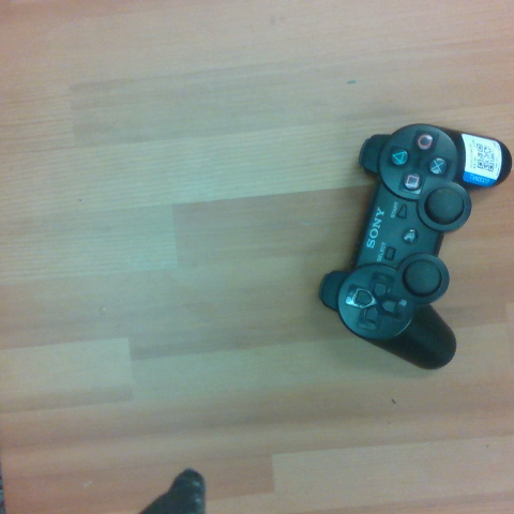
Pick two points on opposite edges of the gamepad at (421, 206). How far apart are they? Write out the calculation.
Real size ≈ 13.2 cm
Edges: (379, 346), (445, 128)
Size in the image = √((445 - 379)² + (346 - 128)²) = 228 px
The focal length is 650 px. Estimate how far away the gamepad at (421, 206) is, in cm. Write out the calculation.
Distance = focal length × real size / size in the image = 650 × 13.2 / 228 = 37.6 cm
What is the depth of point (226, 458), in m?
0.419
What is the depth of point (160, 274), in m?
0.422
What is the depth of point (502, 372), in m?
0.417
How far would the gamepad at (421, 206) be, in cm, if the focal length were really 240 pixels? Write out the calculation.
Distance = focal length × real size / size in the image = 240 × 13.2 / 228 = 13.9 cm
